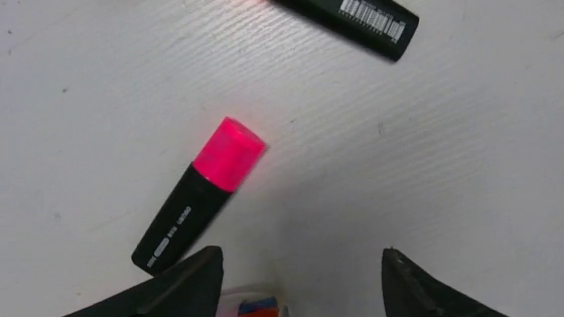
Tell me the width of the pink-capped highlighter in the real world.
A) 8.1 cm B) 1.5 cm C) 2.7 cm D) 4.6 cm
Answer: C
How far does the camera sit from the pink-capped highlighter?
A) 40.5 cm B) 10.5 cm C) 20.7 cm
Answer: C
